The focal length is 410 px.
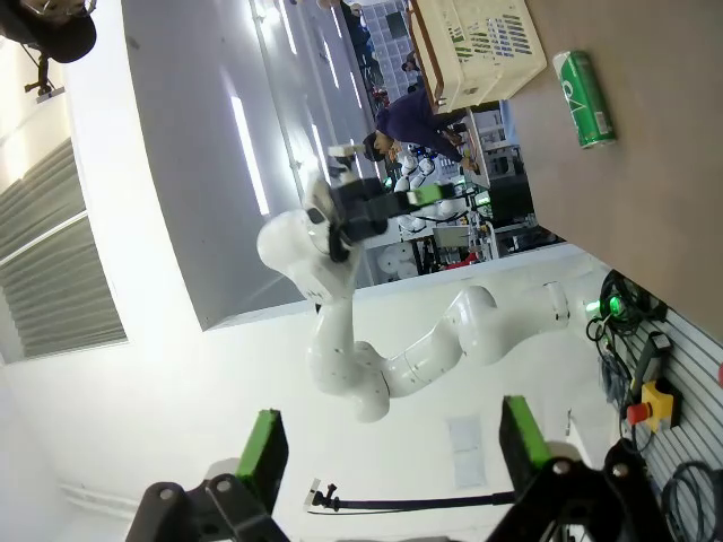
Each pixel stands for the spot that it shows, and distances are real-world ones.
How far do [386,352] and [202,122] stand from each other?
1.93 metres

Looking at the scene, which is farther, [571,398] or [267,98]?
[267,98]

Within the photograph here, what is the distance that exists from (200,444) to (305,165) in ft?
9.82

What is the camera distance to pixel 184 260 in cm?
214.5

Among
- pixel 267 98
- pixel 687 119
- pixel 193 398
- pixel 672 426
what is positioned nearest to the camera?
pixel 687 119

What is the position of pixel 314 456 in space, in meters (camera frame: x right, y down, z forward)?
(-0.221, 1.038, 2.301)

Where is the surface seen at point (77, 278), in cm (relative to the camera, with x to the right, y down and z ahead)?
(-186.6, -3.1, 237.0)

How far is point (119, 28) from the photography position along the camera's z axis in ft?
5.94

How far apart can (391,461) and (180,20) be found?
3295 millimetres

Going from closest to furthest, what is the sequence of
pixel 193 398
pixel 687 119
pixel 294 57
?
1. pixel 687 119
2. pixel 193 398
3. pixel 294 57

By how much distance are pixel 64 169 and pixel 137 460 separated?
7.058 feet

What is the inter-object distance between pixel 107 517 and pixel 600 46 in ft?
15.45

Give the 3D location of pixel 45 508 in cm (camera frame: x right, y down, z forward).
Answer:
(-304.9, 225.2, 279.7)

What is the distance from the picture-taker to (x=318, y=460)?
231.0 cm

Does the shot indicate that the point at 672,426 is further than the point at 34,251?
No

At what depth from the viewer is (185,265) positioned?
7.049ft

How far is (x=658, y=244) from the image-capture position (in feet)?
1.44

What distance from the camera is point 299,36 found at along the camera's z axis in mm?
4653

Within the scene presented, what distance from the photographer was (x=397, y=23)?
5.26 m

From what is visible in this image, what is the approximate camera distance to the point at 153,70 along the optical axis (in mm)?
2070

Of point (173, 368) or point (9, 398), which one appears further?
point (9, 398)

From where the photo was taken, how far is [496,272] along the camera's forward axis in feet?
6.31

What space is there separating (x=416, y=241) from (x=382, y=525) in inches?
135.31
